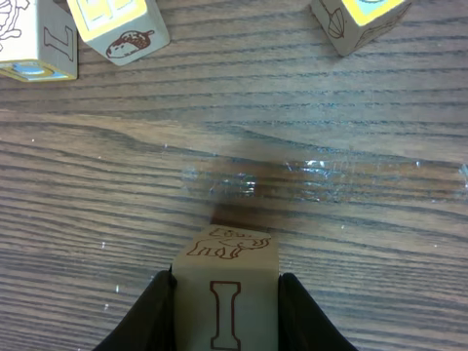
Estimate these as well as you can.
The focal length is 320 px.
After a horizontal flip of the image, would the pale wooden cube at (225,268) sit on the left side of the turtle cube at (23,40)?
Yes
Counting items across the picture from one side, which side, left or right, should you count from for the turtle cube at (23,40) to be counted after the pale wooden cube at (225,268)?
Right
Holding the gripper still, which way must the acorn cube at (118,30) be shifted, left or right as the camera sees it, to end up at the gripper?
Right
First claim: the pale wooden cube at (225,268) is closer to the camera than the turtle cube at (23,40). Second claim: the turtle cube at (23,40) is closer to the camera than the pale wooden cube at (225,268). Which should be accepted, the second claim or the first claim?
The first claim
